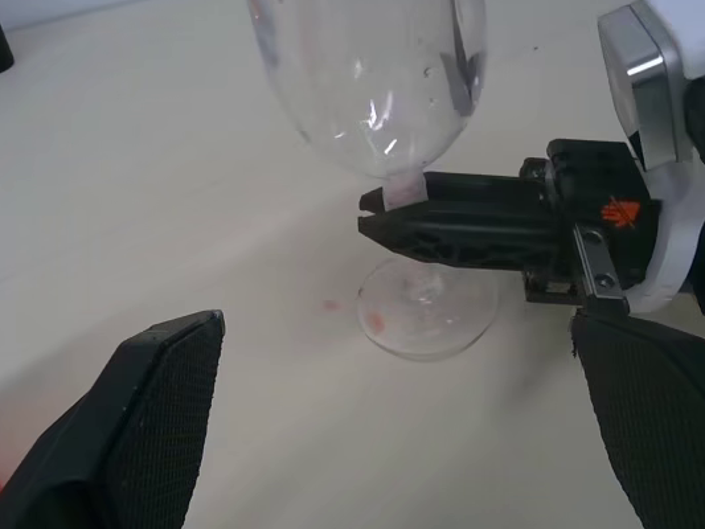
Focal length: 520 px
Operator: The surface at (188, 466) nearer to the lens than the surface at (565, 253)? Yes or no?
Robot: Yes
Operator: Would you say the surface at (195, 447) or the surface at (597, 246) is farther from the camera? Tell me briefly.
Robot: The surface at (597, 246).
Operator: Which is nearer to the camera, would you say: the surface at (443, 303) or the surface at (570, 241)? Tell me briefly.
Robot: It's the surface at (570, 241).
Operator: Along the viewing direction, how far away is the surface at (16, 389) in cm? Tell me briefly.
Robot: Maybe 23.0 centimeters.
